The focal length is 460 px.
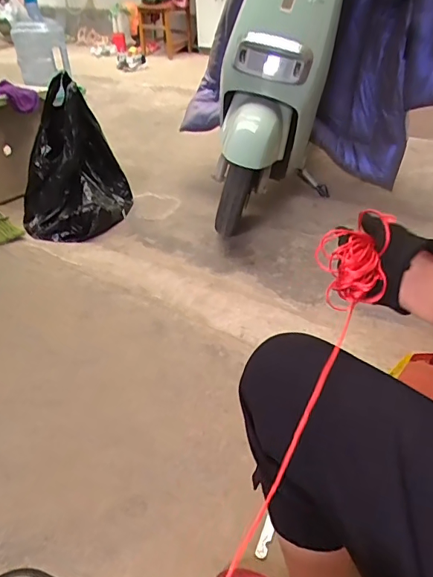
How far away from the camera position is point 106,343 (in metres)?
1.21

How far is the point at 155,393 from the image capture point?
107.8 centimetres

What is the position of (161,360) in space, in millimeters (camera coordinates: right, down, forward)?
(-144, 187, 1185)

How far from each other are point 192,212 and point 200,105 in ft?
1.49

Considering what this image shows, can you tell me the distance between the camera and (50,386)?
1069mm

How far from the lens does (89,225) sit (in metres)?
1.73

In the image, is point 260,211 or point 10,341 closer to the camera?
point 10,341

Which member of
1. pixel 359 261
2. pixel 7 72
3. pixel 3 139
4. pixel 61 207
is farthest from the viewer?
pixel 7 72

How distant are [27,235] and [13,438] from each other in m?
0.92

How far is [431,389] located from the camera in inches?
31.76

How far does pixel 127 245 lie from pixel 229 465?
990 mm

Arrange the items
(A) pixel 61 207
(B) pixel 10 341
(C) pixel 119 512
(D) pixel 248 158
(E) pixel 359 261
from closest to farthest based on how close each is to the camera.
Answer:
(E) pixel 359 261 < (C) pixel 119 512 < (B) pixel 10 341 < (D) pixel 248 158 < (A) pixel 61 207

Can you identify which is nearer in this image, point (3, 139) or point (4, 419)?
point (4, 419)

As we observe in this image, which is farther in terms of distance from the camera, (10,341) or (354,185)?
(354,185)

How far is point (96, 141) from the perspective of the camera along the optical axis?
180.4cm

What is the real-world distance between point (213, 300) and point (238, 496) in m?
0.62

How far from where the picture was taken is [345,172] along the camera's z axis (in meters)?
1.78

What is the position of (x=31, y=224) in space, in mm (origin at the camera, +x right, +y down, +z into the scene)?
(-715, -249, 1763)

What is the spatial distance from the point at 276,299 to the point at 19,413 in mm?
786

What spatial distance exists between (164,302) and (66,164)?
75.8 cm

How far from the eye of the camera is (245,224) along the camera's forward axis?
5.538 ft

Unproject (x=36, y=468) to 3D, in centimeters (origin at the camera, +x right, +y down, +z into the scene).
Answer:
(-36.5, 36.5, 92.3)

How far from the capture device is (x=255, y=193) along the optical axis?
1725 mm
